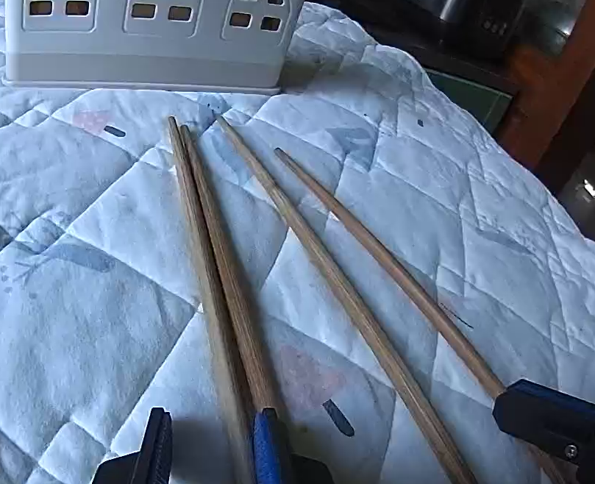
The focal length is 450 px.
<question>Give me the range from the camera to the point at (x=40, y=67). Answer in cm. Roughly is fine. Use a full sentence.</question>
<answer>In this image, the depth of the point at (x=40, y=67) is roughly 24 centimetres.</answer>
<question>At what distance from the camera does the point at (x=546, y=102) appear? Answer in cm. Roughly is fine. Use a full sentence.</question>
<answer>From the lens, the point at (x=546, y=102) is about 96 centimetres away.</answer>
<question>Estimate how far from the lens the point at (x=153, y=200) is. Answer in cm. Roughly is fine. Use a full sentence.</question>
<answer>In this image, the depth of the point at (x=153, y=200) is roughly 19 centimetres.</answer>
<question>Does the camera see the point at (x=365, y=109) at a greater distance than the point at (x=277, y=215)? Answer yes or no.</question>
<answer>yes</answer>
<question>Is the point at (x=429, y=260) more than 30 centimetres from where the picture was taken? Answer yes or no.</question>
<answer>no</answer>
<question>What's the depth of the point at (x=29, y=67) in this frame? Answer in cm. Roughly is fine. Use a full sentence.</question>
<answer>The point at (x=29, y=67) appears at a camera distance of 23 centimetres.</answer>
